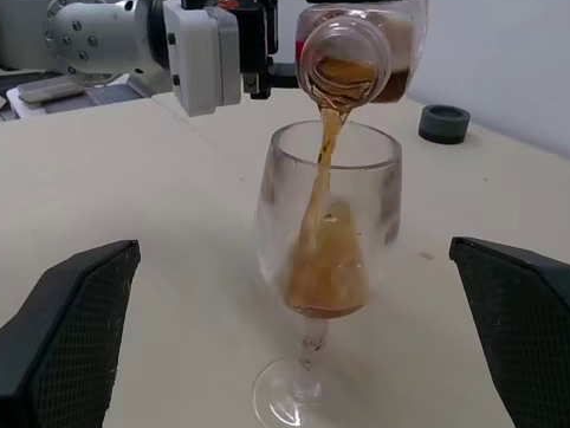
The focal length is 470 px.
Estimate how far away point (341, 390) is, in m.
0.300
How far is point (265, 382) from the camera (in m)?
0.305
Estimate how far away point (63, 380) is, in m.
0.065
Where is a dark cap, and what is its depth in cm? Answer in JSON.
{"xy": [445, 122], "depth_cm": 62.0}
